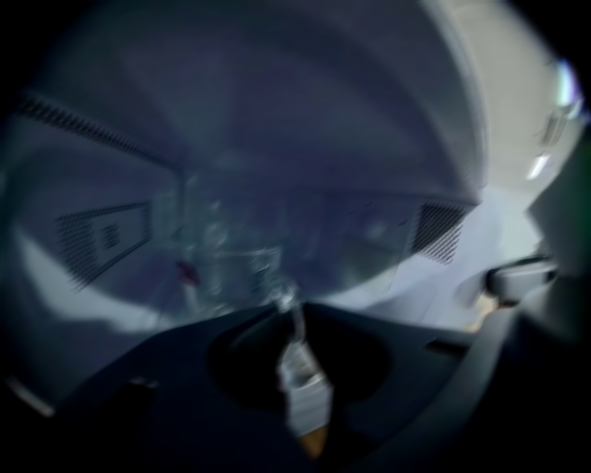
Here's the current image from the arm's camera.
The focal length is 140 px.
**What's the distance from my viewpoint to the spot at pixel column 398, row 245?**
The distance between the lens and the spot at pixel column 398, row 245 is 0.160 metres.

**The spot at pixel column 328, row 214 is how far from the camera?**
From the viewpoint of this photo, the spot at pixel column 328, row 214 is 0.297 metres away.

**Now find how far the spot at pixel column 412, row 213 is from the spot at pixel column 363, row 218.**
The 3D distance between the spot at pixel column 363, row 218 and the spot at pixel column 412, row 213 comes to 0.081 metres.

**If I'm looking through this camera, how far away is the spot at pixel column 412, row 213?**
The camera is separated from the spot at pixel column 412, row 213 by 0.143 metres.

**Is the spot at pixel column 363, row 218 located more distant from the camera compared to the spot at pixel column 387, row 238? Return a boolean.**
true

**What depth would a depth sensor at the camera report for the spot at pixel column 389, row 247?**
Relative to the camera, the spot at pixel column 389, row 247 sits at a depth of 0.172 metres.

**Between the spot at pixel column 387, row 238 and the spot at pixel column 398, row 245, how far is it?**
The distance from the spot at pixel column 398, row 245 to the spot at pixel column 387, row 238 is 0.019 metres.

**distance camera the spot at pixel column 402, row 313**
Relative to the camera, the spot at pixel column 402, row 313 sits at a depth of 0.144 metres.

